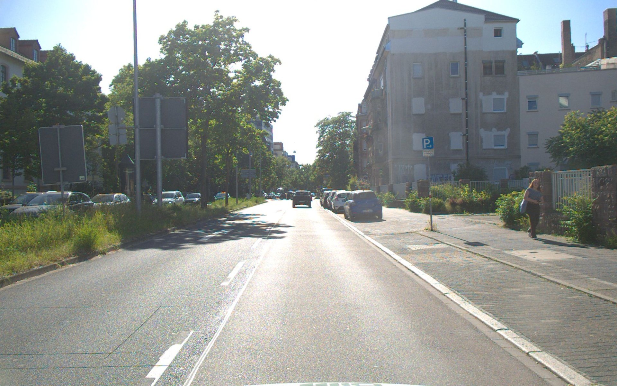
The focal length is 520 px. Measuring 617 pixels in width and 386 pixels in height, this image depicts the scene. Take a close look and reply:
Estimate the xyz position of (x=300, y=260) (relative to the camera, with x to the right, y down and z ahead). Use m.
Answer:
(-0.28, 1.50, 11.55)

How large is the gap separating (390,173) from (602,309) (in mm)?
50759

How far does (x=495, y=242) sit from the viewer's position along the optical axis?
1396 centimetres

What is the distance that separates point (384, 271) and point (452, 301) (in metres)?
2.84

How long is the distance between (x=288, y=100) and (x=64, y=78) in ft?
57.6

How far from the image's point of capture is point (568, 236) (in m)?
14.2

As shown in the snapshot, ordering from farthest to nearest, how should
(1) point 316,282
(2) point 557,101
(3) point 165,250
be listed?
1. (2) point 557,101
2. (3) point 165,250
3. (1) point 316,282

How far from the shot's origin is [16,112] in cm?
3375

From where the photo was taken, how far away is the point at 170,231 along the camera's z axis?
19.0 metres

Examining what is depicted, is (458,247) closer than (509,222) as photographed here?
Yes

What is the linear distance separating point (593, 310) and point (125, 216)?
13362 mm

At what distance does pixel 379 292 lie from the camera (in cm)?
810

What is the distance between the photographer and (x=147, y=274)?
31.1ft

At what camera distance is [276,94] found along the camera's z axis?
99.5ft

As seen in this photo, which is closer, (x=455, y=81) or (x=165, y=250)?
(x=165, y=250)

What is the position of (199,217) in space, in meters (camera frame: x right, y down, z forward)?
(-5.61, 1.28, 25.61)

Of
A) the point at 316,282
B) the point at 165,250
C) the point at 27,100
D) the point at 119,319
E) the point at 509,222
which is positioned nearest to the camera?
the point at 119,319

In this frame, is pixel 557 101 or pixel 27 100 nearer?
pixel 27 100

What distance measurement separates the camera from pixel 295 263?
1104 centimetres

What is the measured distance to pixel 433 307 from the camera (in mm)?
7016

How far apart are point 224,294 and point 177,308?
1094 millimetres

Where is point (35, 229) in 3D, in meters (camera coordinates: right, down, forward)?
(-5.61, 0.77, 10.48)

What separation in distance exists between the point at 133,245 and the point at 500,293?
10.3 m
